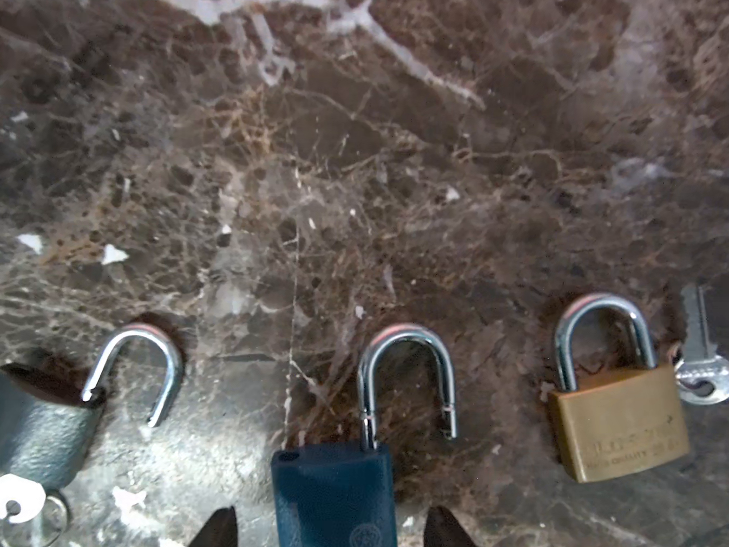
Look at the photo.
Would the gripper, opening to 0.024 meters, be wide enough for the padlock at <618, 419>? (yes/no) No
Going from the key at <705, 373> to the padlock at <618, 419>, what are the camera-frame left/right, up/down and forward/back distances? Left: 0.031 meters, down: 0.012 meters, back: 0.005 meters
